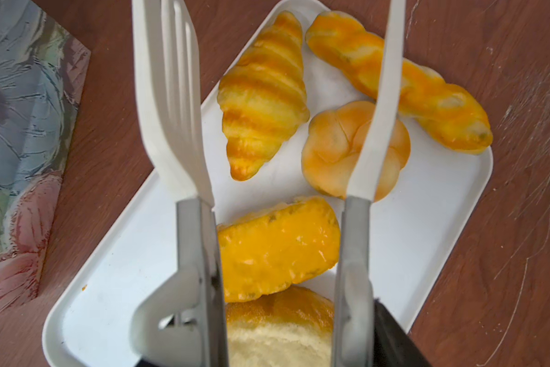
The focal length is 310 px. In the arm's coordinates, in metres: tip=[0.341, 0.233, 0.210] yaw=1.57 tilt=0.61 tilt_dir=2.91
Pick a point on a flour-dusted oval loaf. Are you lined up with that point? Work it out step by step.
Flour-dusted oval loaf: pixel (277, 358)
Where the gripper would land, going straight down: (255, 242)
Error right in the picture ≈ 0.018 m
Error up in the picture ≈ -0.077 m
Picture right, in the arm's axes = (cos(yaw), sin(yaw)) = (cos(1.57), sin(1.57)) = (0.001, 1.000)
Picture up, in the arm's axes = (-sin(yaw), cos(yaw)) = (-1.000, 0.001)
Move = error right * picture right + error up * picture up = 0.018 * (0.001, 1.000) + (-0.077) * (-1.000, 0.001) = (0.077, 0.018) m
Goal = tip + move = (0.341, 0.233) + (0.077, 0.018) = (0.418, 0.251) m
Distance to move = sqrt(0.077^2 + 0.018^2) = 0.079 m
Lined up (within 0.02 m)? 0.079 >= 0.02, so no
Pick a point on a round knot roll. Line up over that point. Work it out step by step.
Round knot roll: pixel (330, 148)
Where the gripper would land, going straight down: (255, 242)
Error right in the picture ≈ 0.065 m
Error up in the picture ≈ 0.071 m
Picture right, in the arm's axes = (cos(yaw), sin(yaw)) = (cos(1.57), sin(1.57)) = (0.001, 1.000)
Picture up, in the arm's axes = (-sin(yaw), cos(yaw)) = (-1.000, 0.001)
Move = error right * picture right + error up * picture up = 0.065 * (0.001, 1.000) + 0.071 * (-1.000, 0.001) = (-0.071, 0.065) m
Goal = tip + move = (0.341, 0.233) + (-0.071, 0.065) = (0.270, 0.298) m
Distance to move = sqrt((-0.071)^2 + 0.065^2) = 0.096 m
Lined up already (within 0.02 m)? 0.096 >= 0.02, so no
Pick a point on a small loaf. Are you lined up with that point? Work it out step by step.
Small loaf: pixel (277, 248)
Where the gripper would land, going straight down: (255, 242)
Error right in the picture ≈ 0.018 m
Error up in the picture ≈ -0.006 m
Picture right, in the arm's axes = (cos(yaw), sin(yaw)) = (cos(1.57), sin(1.57)) = (0.001, 1.000)
Picture up, in the arm's axes = (-sin(yaw), cos(yaw)) = (-1.000, 0.001)
Move = error right * picture right + error up * picture up = 0.018 * (0.001, 1.000) + (-0.006) * (-1.000, 0.001) = (0.006, 0.018) m
Goal = tip + move = (0.341, 0.233) + (0.006, 0.018) = (0.347, 0.251) m
Distance to move = sqrt(0.006^2 + 0.018^2) = 0.019 m
Lined up (within 0.02 m)? 0.019 < 0.02, so yes
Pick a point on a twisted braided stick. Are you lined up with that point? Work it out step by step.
Twisted braided stick: pixel (436, 100)
Where the gripper would land, going straight down: (255, 242)
Error right in the picture ≈ 0.162 m
Error up in the picture ≈ 0.114 m
Picture right, in the arm's axes = (cos(yaw), sin(yaw)) = (cos(1.57), sin(1.57)) = (0.001, 1.000)
Picture up, in the arm's axes = (-sin(yaw), cos(yaw)) = (-1.000, 0.001)
Move = error right * picture right + error up * picture up = 0.162 * (0.001, 1.000) + 0.114 * (-1.000, 0.001) = (-0.114, 0.162) m
Goal = tip + move = (0.341, 0.233) + (-0.114, 0.162) = (0.227, 0.395) m
Distance to move = sqrt((-0.114)^2 + 0.162^2) = 0.198 m
Lined up (within 0.02 m)? 0.198 >= 0.02, so no
